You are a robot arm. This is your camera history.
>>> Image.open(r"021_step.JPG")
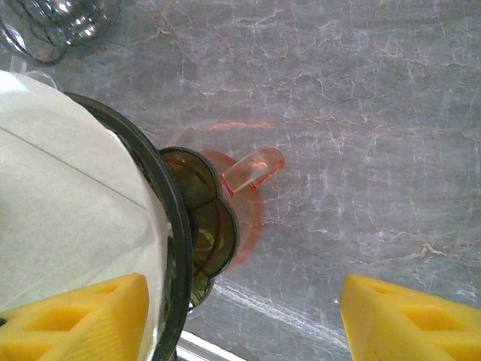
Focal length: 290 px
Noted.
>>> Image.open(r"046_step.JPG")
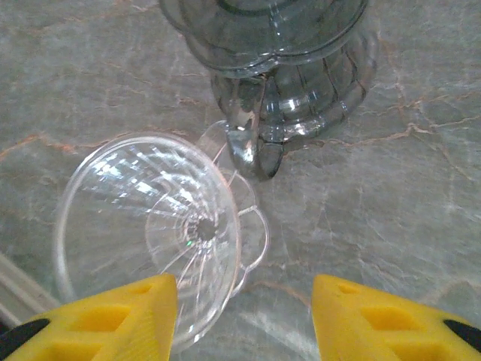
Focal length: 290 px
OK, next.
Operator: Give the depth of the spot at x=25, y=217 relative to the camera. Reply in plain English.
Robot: Close to 11.0 inches.
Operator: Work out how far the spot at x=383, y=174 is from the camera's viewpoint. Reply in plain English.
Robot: It's 7.4 inches away.
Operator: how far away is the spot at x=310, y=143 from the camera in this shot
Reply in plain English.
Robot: I'd say 8.0 inches.
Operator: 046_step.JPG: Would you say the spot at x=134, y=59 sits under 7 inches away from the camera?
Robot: no
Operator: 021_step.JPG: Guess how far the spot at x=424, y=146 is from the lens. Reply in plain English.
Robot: Depth: 8.9 inches.
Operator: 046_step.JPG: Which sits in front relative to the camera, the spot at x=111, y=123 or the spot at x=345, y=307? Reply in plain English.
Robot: Looks like the spot at x=345, y=307.
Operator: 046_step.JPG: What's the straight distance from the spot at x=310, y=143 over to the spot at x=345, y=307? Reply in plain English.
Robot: approx 5.8 inches
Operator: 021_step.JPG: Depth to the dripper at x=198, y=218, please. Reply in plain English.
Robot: It's roughly 6.3 inches from the lens.
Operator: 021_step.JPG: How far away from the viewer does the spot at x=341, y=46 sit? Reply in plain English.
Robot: Somewhere near 9.4 inches.
